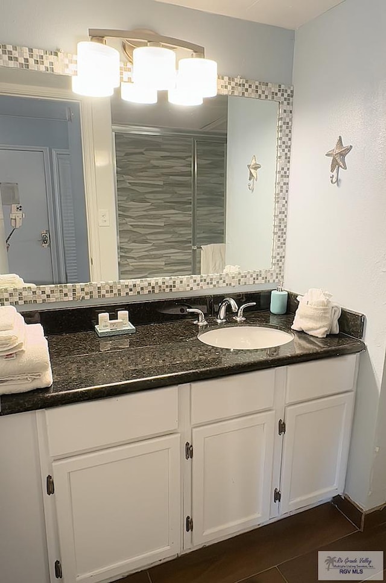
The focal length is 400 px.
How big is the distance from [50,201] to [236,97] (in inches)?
37.4

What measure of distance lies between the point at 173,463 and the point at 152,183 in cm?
113

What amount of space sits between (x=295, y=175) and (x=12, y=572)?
190cm

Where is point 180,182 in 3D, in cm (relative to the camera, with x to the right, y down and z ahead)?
(-6, -49, 179)

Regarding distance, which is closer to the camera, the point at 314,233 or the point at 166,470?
the point at 166,470

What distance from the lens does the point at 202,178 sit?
1.83m

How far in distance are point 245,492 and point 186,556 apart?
0.34m

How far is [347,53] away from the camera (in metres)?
1.56

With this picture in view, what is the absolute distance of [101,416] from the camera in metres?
1.23

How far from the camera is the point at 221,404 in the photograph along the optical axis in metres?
1.41

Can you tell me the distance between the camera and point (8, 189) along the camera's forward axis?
1.53 metres

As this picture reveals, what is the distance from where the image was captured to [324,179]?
1.74 metres

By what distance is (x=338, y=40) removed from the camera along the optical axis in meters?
1.60

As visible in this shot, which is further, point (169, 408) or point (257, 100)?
point (257, 100)

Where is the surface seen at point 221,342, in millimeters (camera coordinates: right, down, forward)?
(124, 225, 1768)

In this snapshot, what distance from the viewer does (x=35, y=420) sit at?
1176 millimetres

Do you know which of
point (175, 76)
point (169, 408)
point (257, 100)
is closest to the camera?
point (169, 408)

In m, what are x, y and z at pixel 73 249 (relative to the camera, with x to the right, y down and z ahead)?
(-0.50, -0.17, 1.67)

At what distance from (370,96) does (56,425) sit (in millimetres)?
1578

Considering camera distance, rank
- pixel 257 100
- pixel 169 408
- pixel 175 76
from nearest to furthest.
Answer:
pixel 169 408
pixel 175 76
pixel 257 100

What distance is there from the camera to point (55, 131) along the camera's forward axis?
5.10 ft

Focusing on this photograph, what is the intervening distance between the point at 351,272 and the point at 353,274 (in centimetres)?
1
